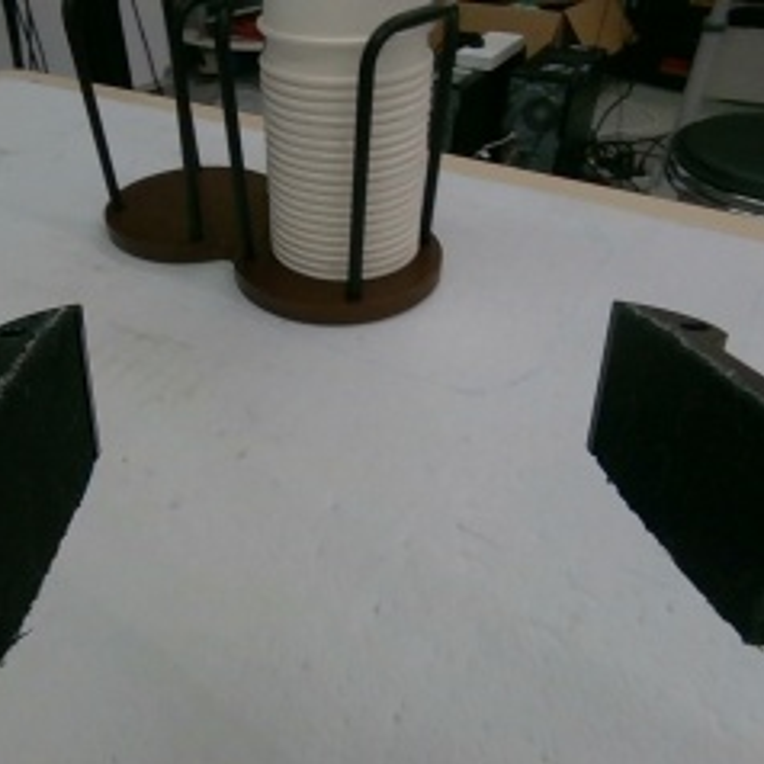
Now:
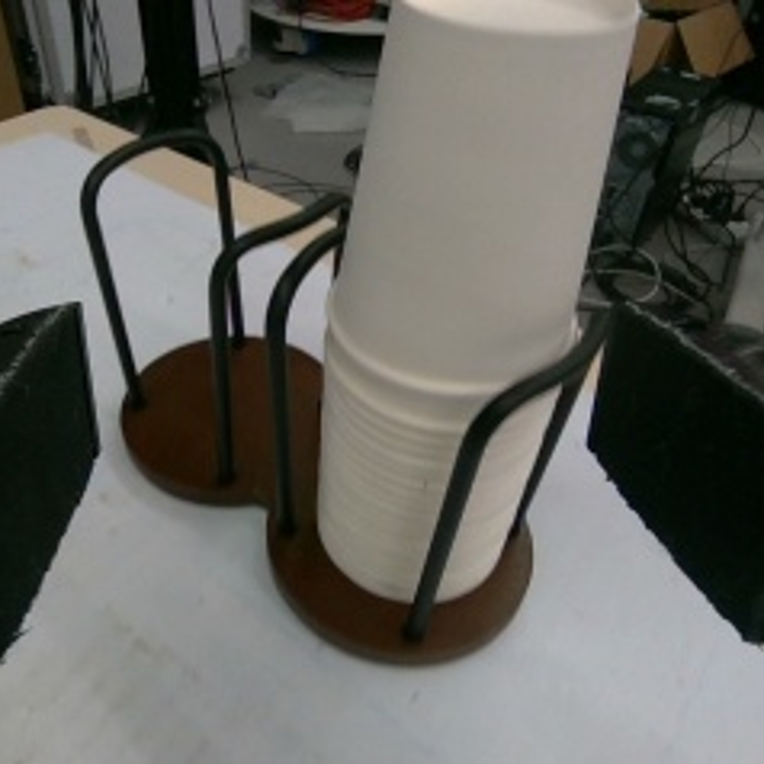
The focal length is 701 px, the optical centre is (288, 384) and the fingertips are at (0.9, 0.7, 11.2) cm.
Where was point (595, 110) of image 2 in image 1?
out of view
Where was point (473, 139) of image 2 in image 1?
out of view
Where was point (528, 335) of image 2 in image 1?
out of view
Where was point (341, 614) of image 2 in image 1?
[296, 293]
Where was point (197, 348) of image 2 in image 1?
[165, 174]
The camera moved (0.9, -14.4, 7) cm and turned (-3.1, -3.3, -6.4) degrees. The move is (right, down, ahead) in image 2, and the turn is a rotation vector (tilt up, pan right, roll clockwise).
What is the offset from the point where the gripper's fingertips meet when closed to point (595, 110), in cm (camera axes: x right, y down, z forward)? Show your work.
Same point in image 1: out of view, so can't triangulate
Estimated depth ≈ 15.0 cm
Right of the camera = (x - centre x) * depth / focal length = (595 - 288) * 15.0 / 701 = 6.6 cm
Down from the camera = (y - centre y) * depth / focal length = (110 - 384) * 15.0 / 701 = -5.9 cm
From the fingertips = (right, down, depth) - fingertips = (6.6, -5.9, 15.0) - (0.9, 0.7, 11.2) = (5.7, -6.6, 3.8) cm
Is that point where the fingertips would close? no
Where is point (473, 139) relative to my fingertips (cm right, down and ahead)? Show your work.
Same point in image 1: out of view, so can't triangulate
Estimated depth ≈ 15.2 cm
Right of the camera = (x - centre x) * depth / focal length = (473 - 288) * 15.2 / 701 = 4.0 cm
Down from the camera = (y - centre y) * depth / focal length = (139 - 384) * 15.2 / 701 = -5.3 cm
From the fingertips = (right, down, depth) - fingertips = (4.0, -5.3, 15.2) - (0.9, 0.7, 11.2) = (3.1, -6.0, 4.0) cm
Is that point where the fingertips would close? no
